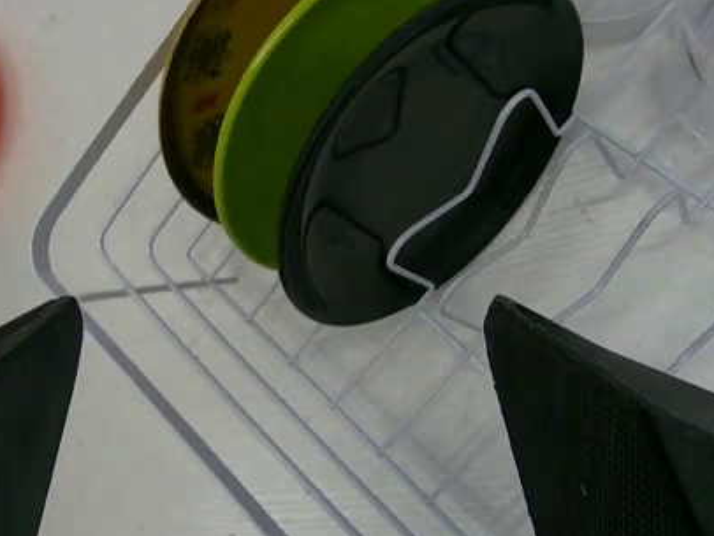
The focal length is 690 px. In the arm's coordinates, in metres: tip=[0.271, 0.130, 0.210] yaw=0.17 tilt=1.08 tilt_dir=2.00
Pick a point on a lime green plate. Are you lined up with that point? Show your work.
Lime green plate: pixel (306, 67)
Going straight down, the gripper lands at: (462, 311)
Gap right in the picture ≈ -0.019 m
Gap up in the picture ≈ 0.076 m
Picture right, in the arm's axes = (cos(yaw), sin(yaw)) = (cos(0.17), sin(0.17)) = (0.986, 0.169)
Picture up, in the arm's axes = (-sin(yaw), cos(yaw)) = (-0.169, 0.986)
Move = gap right * picture right + gap up * picture up = -0.019 * (0.986, 0.169) + 0.076 * (-0.169, 0.986) = (-0.032, 0.072) m
New position = tip + move = (0.271, 0.130) + (-0.032, 0.072) = (0.239, 0.202) m
Length of the move = sqrt((-0.032)^2 + 0.072^2) = 0.079 m
Lined up (within 0.02 m)? 0.079 >= 0.02, so no
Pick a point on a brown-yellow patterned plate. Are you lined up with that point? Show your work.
Brown-yellow patterned plate: pixel (218, 50)
Going straight down, the gripper lands at: (462, 311)
Gap right in the picture ≈ -0.063 m
Gap up in the picture ≈ 0.096 m
Picture right, in the arm's axes = (cos(yaw), sin(yaw)) = (cos(0.17), sin(0.17)) = (0.986, 0.169)
Picture up, in the arm's axes = (-sin(yaw), cos(yaw)) = (-0.169, 0.986)
Move = gap right * picture right + gap up * picture up = -0.063 * (0.986, 0.169) + 0.096 * (-0.169, 0.986) = (-0.078, 0.084) m
New position = tip + move = (0.271, 0.130) + (-0.078, 0.084) = (0.193, 0.214) m
Length of the move = sqrt((-0.078)^2 + 0.084^2) = 0.115 m
Lined up (within 0.02 m)? 0.115 >= 0.02, so no
